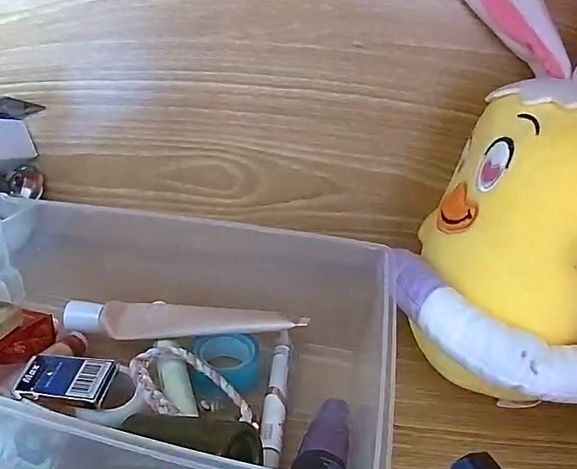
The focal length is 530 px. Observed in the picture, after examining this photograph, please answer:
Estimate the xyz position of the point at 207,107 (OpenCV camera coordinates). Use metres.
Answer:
(-0.055, -0.091, 0.368)

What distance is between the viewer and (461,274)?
0.248m

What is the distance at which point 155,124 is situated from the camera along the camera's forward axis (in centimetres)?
37.7

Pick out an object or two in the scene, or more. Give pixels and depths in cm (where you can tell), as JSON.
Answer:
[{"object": "clear plastic bin", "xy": [368, 376]}, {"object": "small blue box", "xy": [66, 381], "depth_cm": 22.8}, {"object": "yellow plush chick", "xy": [550, 229], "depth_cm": 22.0}, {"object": "tape roll", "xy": [225, 355], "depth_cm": 28.9}]

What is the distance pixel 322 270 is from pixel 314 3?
17.4 centimetres

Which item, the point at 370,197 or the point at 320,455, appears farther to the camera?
the point at 370,197

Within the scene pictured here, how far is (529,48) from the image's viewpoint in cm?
28.4

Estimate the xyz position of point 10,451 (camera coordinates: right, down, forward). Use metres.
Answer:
(-0.110, 0.085, 0.179)

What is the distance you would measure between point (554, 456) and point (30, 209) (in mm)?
345

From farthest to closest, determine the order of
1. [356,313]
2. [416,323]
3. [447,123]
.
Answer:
[447,123]
[356,313]
[416,323]

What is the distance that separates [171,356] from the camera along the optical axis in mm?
273

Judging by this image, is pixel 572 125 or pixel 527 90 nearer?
pixel 572 125

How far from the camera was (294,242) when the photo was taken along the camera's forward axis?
290 mm

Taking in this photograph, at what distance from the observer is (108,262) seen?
1.039 feet

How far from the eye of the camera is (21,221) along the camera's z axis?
31.4cm

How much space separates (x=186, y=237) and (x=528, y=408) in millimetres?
226

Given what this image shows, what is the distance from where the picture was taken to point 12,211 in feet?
1.018

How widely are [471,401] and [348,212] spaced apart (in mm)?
163
